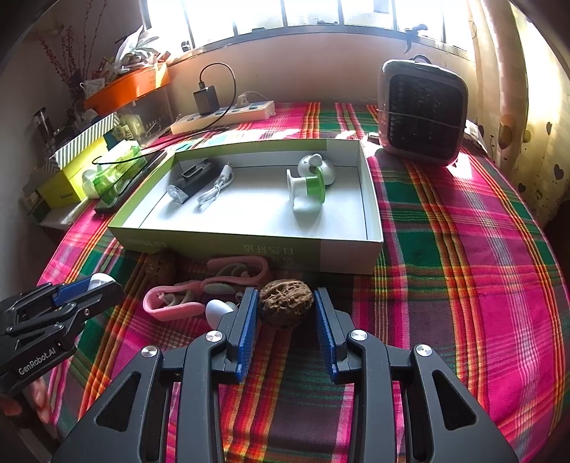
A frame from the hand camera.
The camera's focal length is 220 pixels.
Input: Please determine how far apart the surface at (421, 212) and the surface at (362, 306) are. Answer in a sentence.
Output: The surface at (421, 212) and the surface at (362, 306) are 115 millimetres apart.
Input: Please determine how far apart the surface at (219, 337) and the surface at (155, 114) are. Answer in a sentence.
Output: The surface at (219, 337) and the surface at (155, 114) are 669 millimetres apart.
Input: Please determine how far apart the surface at (128, 161) and the surface at (238, 256) are. Answer in a sentence.
Output: The surface at (128, 161) and the surface at (238, 256) are 354 millimetres apart.
Input: Estimate depth: the surface at (380, 108). Answer in a sentence.
Output: From the lens, the surface at (380, 108) is about 218 millimetres away.
Input: Is it the surface at (421, 212) or the surface at (128, 161) that's closer to the camera? Answer in a sentence.
Output: In the comparison between the surface at (421, 212) and the surface at (128, 161), the closer to the camera is the surface at (421, 212).
